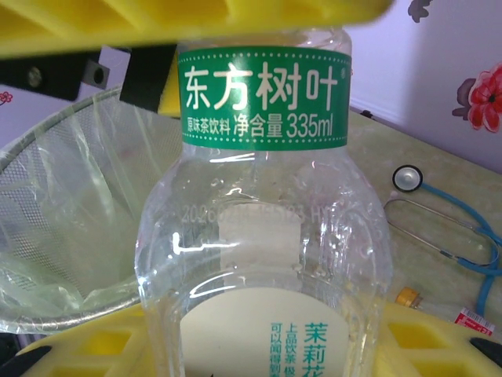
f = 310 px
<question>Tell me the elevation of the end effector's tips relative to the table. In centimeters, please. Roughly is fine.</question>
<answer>35</answer>
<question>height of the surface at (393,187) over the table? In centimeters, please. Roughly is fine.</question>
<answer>0</answer>
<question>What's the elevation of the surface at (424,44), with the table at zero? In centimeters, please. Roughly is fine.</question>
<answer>17</answer>
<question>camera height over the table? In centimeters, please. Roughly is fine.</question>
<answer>44</answer>
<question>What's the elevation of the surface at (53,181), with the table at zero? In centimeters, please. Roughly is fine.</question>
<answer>24</answer>
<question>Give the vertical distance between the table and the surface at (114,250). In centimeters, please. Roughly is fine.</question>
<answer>13</answer>
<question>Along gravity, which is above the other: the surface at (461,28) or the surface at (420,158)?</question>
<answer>surface at (461,28)</answer>
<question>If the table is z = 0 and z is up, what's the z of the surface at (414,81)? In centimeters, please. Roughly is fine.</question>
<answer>10</answer>
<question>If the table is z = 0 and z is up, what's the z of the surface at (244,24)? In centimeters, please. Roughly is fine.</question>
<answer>43</answer>
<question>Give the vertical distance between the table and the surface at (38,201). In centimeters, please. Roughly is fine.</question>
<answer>24</answer>
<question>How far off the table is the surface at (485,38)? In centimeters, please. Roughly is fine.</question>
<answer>19</answer>
